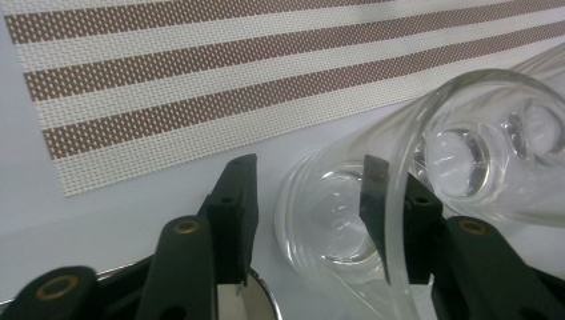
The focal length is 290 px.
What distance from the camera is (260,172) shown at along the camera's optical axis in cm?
13.0

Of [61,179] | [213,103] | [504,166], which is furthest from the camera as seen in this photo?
[504,166]

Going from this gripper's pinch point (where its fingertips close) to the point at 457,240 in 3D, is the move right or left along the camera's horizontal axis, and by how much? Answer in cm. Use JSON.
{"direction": "right", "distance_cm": 2.8}

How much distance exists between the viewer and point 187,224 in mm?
71

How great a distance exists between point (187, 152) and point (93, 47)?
0.182 ft

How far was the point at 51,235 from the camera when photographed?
0.334 ft

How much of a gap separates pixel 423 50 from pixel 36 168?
201mm

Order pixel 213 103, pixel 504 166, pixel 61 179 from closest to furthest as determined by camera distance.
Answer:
pixel 61 179
pixel 213 103
pixel 504 166

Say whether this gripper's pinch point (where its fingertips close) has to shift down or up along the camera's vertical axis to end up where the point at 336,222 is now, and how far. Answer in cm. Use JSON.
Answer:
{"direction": "down", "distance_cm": 2.3}

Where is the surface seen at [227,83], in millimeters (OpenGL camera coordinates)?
(-25, 35, -131)

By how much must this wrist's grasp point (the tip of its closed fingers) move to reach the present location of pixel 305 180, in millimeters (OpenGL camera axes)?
(1, -3, -24)

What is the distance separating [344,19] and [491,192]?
13.1 cm

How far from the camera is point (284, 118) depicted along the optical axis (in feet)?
0.451

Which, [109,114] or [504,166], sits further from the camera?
[504,166]

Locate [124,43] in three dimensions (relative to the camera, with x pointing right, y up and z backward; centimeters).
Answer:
(-6.5, 4.8, -11.8)

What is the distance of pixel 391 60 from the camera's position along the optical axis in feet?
0.539

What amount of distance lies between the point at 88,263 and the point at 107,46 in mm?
85

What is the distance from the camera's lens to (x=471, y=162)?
0.166 meters

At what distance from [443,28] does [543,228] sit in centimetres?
14.7

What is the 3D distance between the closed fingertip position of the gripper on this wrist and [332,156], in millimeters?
35

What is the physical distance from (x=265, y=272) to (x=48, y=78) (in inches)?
4.53

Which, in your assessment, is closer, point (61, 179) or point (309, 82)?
point (61, 179)

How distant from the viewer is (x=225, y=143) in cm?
12.7

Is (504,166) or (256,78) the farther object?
(504,166)

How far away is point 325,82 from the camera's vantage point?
148mm

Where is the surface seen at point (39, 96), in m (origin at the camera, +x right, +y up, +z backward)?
(-0.090, 0.023, -0.106)

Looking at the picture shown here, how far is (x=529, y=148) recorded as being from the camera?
0.592 feet
